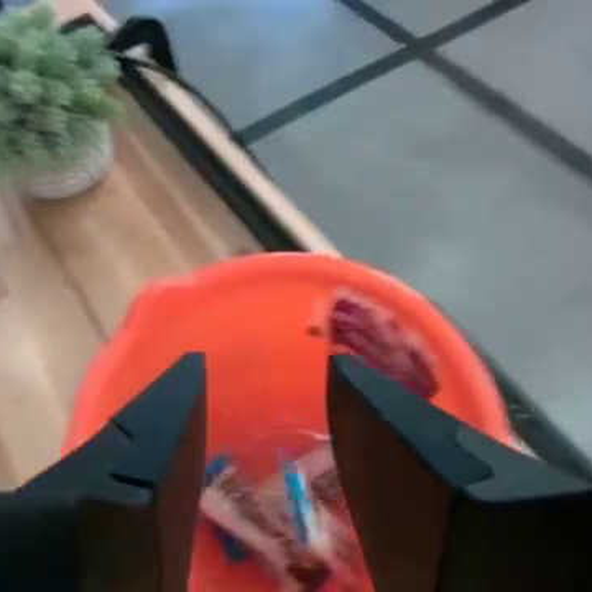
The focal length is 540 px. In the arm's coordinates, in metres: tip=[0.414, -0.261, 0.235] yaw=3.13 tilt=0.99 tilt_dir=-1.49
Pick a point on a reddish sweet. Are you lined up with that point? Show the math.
Reddish sweet: at (374, 339)
Going straight down, the gripper lands at: (309, 560)
Gap right in the image ≈ 0.040 m
Gap up in the image ≈ 0.082 m
Image right, in the arm's axes = (cos(yaw), sin(yaw)) = (cos(3.13), sin(3.13)) = (-1.000, 0.012)
Image up, in the arm's axes = (-sin(yaw), cos(yaw)) = (-0.012, -1.000)
Move = gap right × image right + gap up × image up = 0.040 × (-1.000, 0.012) + 0.082 × (-0.012, -1.000) = (-0.041, -0.082) m
Goal = tip + move = (0.414, -0.261) + (-0.041, -0.082) = (0.373, -0.343) m
Distance to move = √((-0.041)² + (-0.082)²) = 0.092 m
Lined up (within 0.02 m)? 0.092 ≥ 0.02, so no
